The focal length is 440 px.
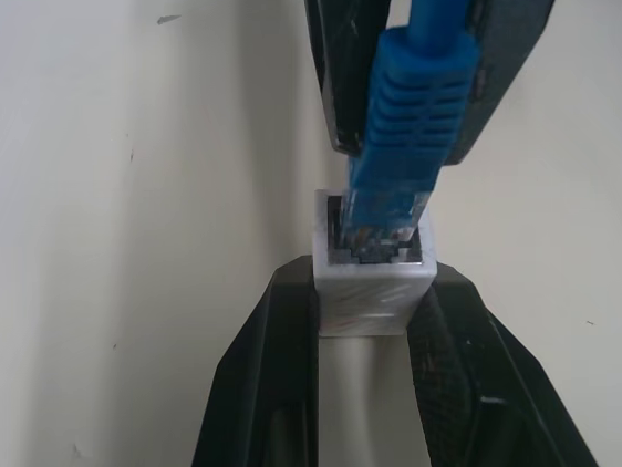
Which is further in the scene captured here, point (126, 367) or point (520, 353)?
point (126, 367)

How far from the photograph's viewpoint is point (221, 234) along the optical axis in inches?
4.29

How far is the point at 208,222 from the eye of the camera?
11.0 cm

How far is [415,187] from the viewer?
0.061 m

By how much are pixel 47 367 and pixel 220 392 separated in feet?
0.180

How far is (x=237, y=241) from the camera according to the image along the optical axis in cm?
10.8

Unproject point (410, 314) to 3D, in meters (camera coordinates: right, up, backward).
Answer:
(0.019, -0.016, -0.085)

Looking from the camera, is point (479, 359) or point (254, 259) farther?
point (254, 259)

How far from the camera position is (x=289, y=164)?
11.7 cm

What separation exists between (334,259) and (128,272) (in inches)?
2.18

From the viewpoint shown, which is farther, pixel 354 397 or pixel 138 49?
pixel 138 49

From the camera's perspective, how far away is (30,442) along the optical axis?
0.089 metres

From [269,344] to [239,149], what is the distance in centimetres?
6.8

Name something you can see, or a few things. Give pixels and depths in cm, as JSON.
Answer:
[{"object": "white coupler", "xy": [369, 278], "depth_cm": 7.4}]

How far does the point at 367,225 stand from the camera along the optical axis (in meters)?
0.067

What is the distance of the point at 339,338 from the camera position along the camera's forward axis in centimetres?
9.5

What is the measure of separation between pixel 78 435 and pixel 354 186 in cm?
7.7

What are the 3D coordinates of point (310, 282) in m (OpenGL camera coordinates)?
(0.000, -0.009, -0.078)
